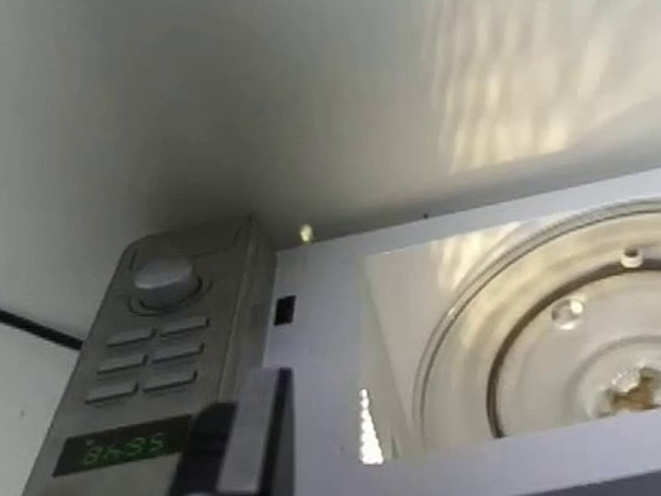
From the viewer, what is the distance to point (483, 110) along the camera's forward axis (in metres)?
0.569

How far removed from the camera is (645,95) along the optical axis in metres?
0.563

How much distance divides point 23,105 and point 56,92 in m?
0.021

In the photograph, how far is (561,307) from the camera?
0.580 meters

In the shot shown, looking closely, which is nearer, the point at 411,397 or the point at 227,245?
the point at 227,245

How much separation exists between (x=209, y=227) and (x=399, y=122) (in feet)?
0.400

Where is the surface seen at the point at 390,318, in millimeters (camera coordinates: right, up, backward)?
(35, -40, -580)

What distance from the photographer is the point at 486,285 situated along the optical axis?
571 mm

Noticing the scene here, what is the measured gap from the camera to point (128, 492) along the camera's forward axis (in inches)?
15.46

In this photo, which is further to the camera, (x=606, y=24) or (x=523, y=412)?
(x=523, y=412)

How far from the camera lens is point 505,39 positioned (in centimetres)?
55.0

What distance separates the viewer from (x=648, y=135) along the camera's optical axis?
57.3 centimetres

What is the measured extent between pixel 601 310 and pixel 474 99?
0.141 m

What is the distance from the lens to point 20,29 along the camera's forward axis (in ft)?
1.820

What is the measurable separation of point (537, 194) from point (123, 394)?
271mm

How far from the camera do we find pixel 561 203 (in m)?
0.563

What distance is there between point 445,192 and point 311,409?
189 millimetres

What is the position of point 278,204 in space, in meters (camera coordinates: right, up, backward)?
(-0.030, 0.025, -0.599)

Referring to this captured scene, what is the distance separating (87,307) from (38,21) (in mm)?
177

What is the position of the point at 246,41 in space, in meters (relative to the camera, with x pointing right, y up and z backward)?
(-0.044, 0.110, -0.554)
